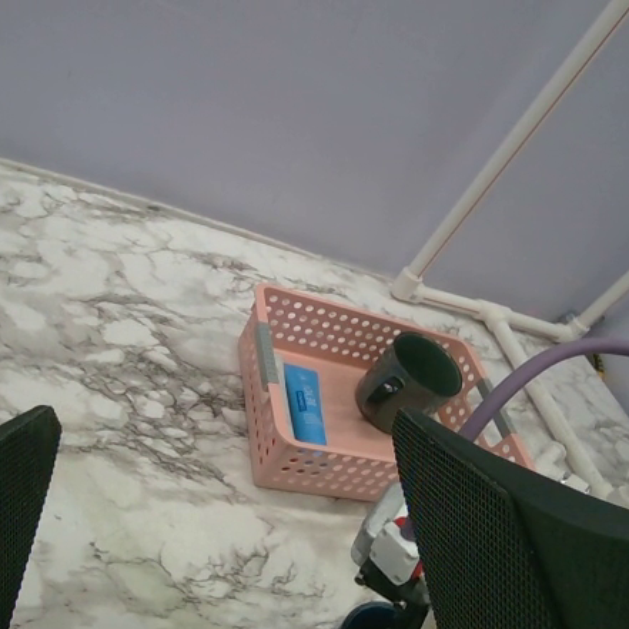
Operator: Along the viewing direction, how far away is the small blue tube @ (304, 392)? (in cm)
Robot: 60
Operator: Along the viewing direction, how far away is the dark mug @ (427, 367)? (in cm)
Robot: 65
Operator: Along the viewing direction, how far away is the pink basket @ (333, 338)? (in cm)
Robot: 66
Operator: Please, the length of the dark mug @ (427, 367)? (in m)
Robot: 0.12
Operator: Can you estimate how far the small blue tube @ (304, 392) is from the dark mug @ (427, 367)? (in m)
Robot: 0.16
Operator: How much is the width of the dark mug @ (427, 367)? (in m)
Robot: 0.08
